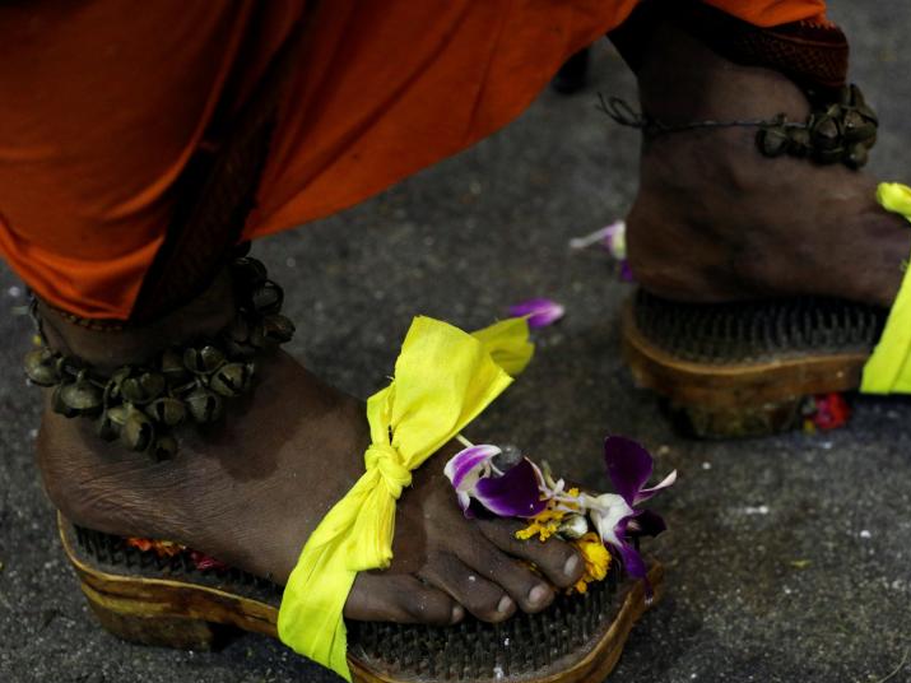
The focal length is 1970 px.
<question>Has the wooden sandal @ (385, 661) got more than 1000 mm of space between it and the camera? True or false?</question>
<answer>False</answer>
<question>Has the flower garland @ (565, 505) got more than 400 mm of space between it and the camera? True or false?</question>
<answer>True</answer>
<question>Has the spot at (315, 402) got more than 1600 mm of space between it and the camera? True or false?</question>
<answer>False</answer>
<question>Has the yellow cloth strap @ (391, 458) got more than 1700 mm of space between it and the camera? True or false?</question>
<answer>False</answer>
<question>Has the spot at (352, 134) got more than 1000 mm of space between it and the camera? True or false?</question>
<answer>False</answer>
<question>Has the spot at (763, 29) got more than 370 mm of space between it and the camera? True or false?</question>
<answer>True</answer>
